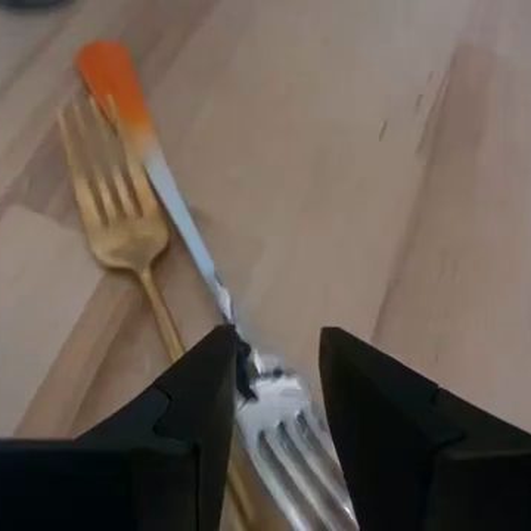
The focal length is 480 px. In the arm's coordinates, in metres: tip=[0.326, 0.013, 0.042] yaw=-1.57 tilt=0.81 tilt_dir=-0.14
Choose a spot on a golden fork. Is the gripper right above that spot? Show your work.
Golden fork: pixel (121, 213)
Spot straight below the gripper: (251, 394)
Offset right in the picture ~ -0.046 m
Offset up in the picture ~ 0.062 m
Picture right, in the arm's axes = (cos(yaw), sin(yaw)) = (cos(-1.57), sin(-1.57)) = (0.001, -1.000)
Picture up, in the arm's axes = (-sin(yaw), cos(yaw)) = (1.000, 0.001)
Move = offset right * picture right + offset up * picture up = -0.046 * (0.001, -1.000) + 0.062 * (1.000, 0.001) = (0.062, 0.046) m
New position = tip + move = (0.326, 0.013) + (0.062, 0.046) = (0.388, 0.059) m
Length of the move = sqrt(0.062**2 + 0.046**2) = 0.077 m
Lined up (within 0.02 m)? 0.077 >= 0.02, so no
